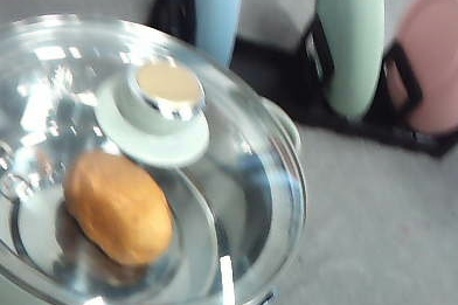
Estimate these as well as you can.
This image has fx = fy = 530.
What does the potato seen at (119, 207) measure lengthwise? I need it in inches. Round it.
4 inches
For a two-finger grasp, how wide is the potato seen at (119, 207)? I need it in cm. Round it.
6 centimeters
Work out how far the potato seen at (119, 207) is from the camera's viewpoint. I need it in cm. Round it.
36 centimeters
